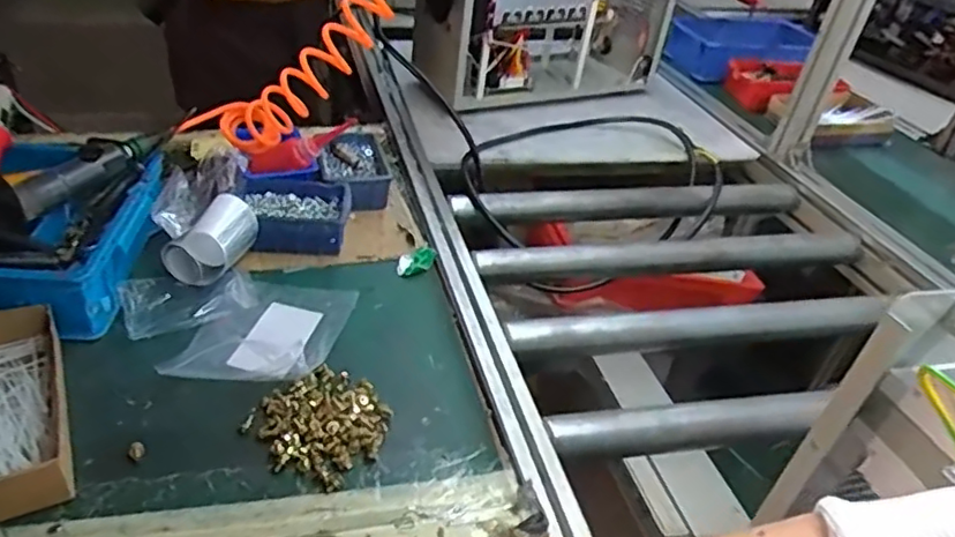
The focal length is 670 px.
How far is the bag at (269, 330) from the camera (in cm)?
68.7
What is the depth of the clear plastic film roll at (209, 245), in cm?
75.9
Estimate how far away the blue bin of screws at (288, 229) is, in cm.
82.9
